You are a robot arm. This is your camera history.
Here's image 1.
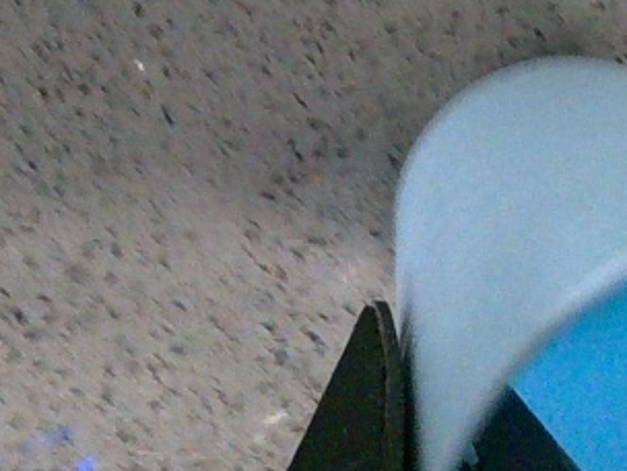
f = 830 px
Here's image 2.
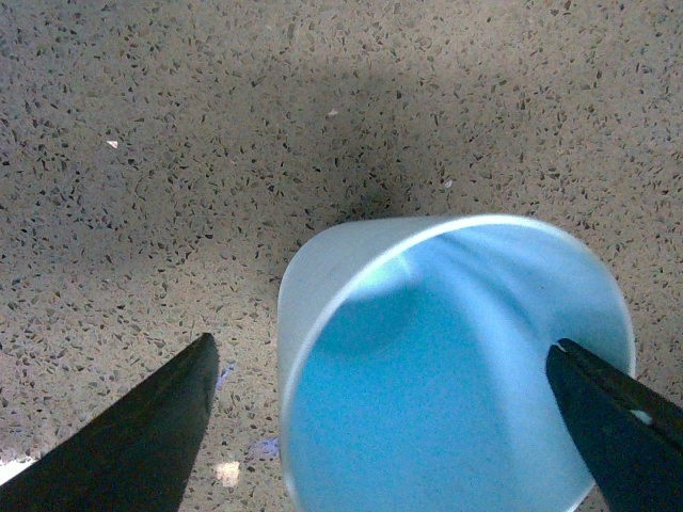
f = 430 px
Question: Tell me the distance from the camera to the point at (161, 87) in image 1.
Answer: 15.5 centimetres.

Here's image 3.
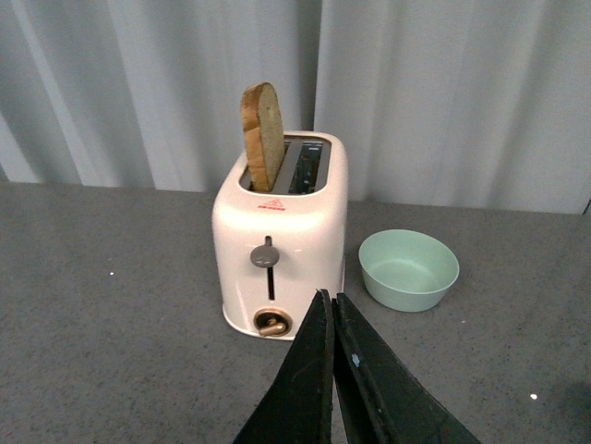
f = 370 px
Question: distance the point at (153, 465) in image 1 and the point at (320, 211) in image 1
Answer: 5.8 centimetres.

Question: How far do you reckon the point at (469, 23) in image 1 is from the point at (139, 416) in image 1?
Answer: 9.9 centimetres.

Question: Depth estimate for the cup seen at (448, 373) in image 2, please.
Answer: 13.9 centimetres.

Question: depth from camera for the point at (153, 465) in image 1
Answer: 16.1 centimetres.

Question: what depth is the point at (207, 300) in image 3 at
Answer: 45.2 centimetres.

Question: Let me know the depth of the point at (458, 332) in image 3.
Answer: 41.1 centimetres.

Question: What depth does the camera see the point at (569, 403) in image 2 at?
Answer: 9.2 centimetres.

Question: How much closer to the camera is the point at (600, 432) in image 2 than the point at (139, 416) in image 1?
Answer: 7.6 centimetres.

